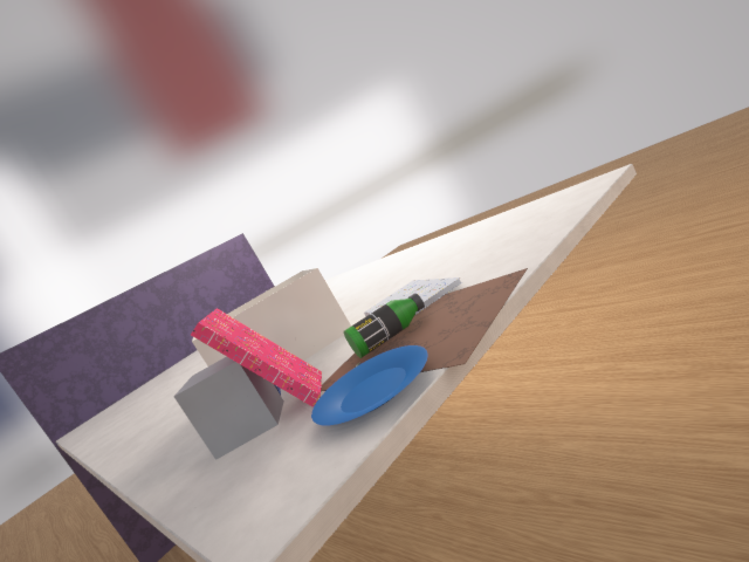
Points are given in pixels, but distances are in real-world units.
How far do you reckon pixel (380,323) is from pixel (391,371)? 134 mm
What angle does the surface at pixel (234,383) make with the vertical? 0 degrees
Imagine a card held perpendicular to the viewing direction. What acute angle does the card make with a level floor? 81 degrees
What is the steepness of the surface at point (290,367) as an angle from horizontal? 63 degrees
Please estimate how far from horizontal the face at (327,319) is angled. 90 degrees
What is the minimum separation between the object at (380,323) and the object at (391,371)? 53 mm
